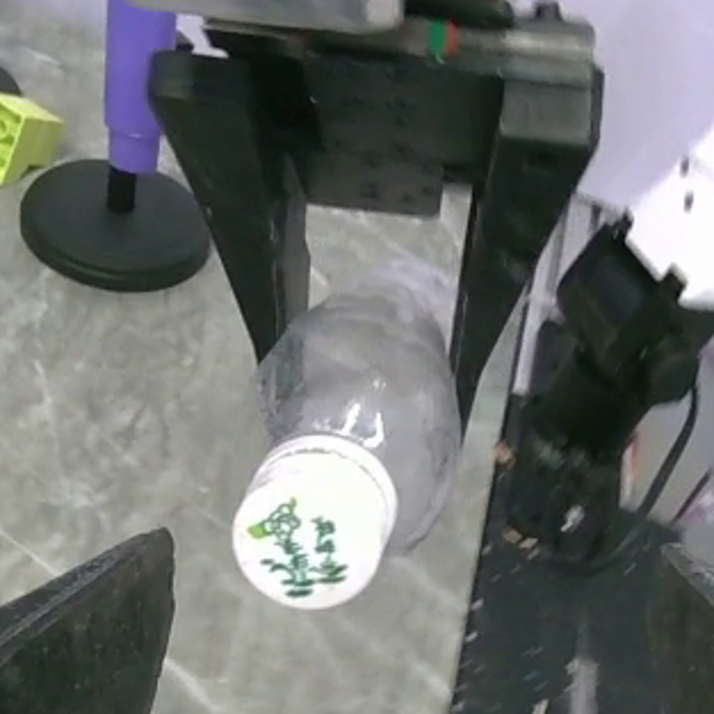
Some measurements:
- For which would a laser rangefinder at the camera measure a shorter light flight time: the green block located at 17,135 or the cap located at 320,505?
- the cap
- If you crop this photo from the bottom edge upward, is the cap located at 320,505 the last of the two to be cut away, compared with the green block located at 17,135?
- no
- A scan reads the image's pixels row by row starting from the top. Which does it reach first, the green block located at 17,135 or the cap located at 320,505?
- the green block
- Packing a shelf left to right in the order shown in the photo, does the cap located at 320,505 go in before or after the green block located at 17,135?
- after
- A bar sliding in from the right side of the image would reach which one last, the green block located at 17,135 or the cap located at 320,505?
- the green block
